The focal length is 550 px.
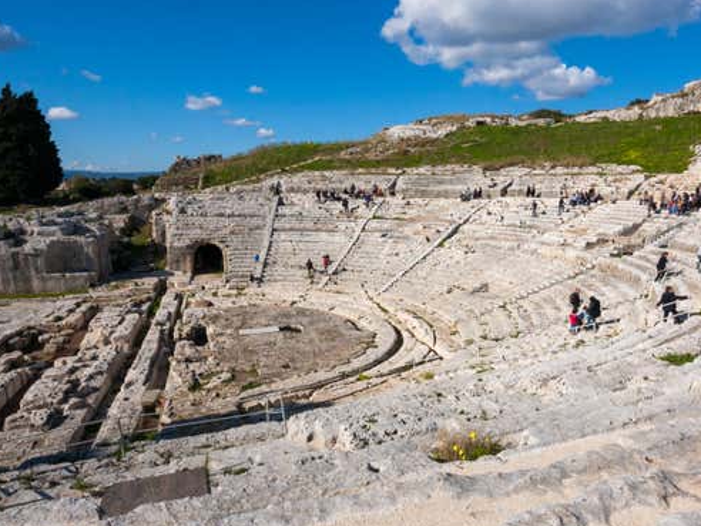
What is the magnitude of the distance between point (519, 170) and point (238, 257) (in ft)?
55.0

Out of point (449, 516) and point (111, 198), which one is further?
point (111, 198)

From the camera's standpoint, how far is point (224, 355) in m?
14.8

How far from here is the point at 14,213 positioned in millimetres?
34663

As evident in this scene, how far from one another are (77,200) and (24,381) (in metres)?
30.7

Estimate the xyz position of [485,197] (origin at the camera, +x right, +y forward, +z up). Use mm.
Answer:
(7077, 28420, 3394)

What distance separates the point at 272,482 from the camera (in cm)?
519

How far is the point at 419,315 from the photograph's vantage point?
58.7 feet

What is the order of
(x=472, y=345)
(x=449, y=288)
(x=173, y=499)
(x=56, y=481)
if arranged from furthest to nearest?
(x=449, y=288)
(x=472, y=345)
(x=56, y=481)
(x=173, y=499)

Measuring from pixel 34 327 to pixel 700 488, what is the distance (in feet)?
60.3

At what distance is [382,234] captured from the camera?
85.5 ft

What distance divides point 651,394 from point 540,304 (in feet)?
31.9

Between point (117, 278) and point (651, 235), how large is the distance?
21902mm

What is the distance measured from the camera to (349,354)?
14.5 m

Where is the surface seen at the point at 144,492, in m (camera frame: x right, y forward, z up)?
(-1.98, 5.49, -2.24)

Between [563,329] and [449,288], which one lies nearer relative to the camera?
[563,329]

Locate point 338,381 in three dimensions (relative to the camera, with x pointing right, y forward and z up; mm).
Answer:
(-245, 12626, -2726)

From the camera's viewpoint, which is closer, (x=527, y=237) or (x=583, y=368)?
(x=583, y=368)

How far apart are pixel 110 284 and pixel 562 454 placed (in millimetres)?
23048

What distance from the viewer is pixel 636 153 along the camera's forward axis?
3008 cm

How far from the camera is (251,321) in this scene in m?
18.1

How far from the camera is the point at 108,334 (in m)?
16.4

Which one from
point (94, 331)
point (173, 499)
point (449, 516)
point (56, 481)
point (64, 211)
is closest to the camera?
point (449, 516)
